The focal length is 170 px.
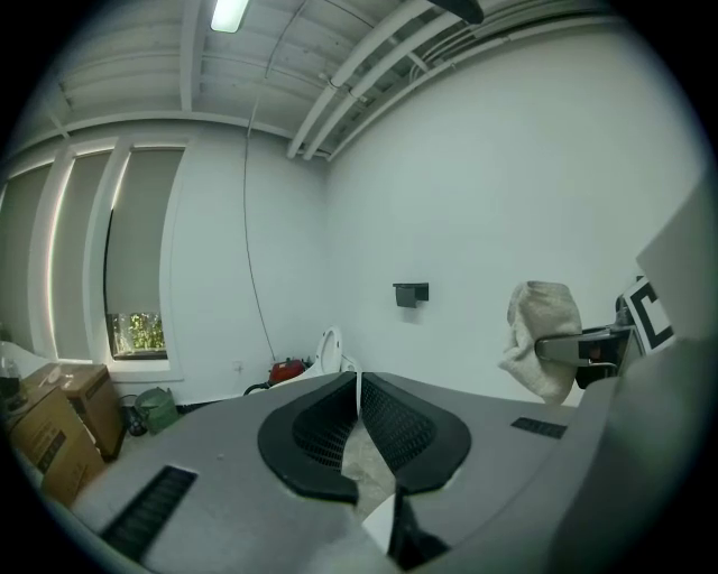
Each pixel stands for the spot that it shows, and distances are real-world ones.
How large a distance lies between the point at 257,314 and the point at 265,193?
4.132 feet

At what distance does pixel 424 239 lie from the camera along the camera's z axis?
962mm

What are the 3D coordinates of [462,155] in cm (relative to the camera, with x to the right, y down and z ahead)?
(57.9, -73.3, 72.0)

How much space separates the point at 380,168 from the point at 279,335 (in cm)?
182.0

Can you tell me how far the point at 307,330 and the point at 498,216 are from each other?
73.38 inches

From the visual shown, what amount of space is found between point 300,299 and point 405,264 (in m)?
1.189

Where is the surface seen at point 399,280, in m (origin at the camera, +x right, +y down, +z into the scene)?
(0.271, -0.033, 1.113)

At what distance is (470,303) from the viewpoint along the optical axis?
764 millimetres

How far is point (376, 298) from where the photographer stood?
1.289 meters

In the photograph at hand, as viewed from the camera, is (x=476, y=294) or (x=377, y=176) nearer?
(x=476, y=294)

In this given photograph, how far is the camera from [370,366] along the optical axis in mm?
1342

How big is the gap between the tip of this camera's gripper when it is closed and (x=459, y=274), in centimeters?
87.5

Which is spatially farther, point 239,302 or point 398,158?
point 239,302

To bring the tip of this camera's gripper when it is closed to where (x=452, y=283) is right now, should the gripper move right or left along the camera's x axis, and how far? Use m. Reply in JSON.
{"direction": "right", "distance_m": 0.491}

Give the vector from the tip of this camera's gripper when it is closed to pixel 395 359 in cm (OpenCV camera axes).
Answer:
(25.0, 47.3, 102.9)

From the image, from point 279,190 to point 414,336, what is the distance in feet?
6.339

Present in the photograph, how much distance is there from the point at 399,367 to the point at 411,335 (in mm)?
264

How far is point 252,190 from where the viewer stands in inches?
56.94

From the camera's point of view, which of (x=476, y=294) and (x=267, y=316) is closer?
(x=476, y=294)

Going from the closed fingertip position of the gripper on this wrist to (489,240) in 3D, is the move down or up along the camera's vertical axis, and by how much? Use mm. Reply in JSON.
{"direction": "up", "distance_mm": 271}

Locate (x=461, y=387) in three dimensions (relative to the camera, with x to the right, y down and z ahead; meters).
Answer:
(0.565, 0.563, 0.770)

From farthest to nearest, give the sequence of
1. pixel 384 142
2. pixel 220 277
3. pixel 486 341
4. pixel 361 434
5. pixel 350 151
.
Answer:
1. pixel 350 151
2. pixel 220 277
3. pixel 384 142
4. pixel 361 434
5. pixel 486 341

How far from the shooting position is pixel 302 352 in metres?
1.734

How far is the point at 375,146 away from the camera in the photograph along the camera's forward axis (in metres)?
1.247

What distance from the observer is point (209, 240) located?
1230 millimetres

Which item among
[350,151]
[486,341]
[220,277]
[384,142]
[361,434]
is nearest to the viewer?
[486,341]

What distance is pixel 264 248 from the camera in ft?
5.062
